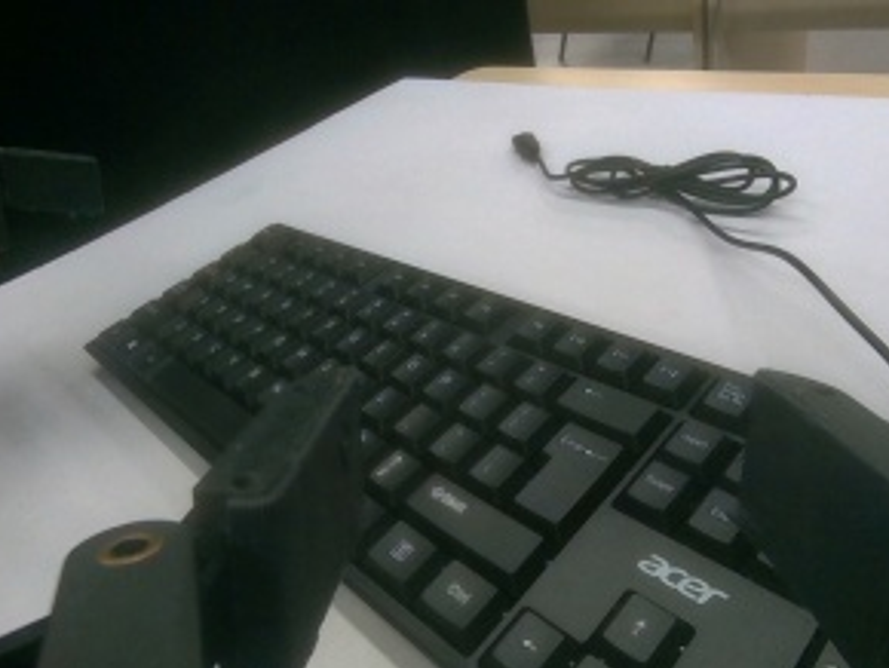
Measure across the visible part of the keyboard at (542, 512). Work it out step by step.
Real size ≈ 12.2 cm
Edge pixels: (422, 647), (682, 357)
Apparent size = √((682 − 422)² + (647 − 357)²) = 389 px
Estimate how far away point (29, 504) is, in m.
0.28
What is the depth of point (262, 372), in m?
0.28
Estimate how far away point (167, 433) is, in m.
0.29
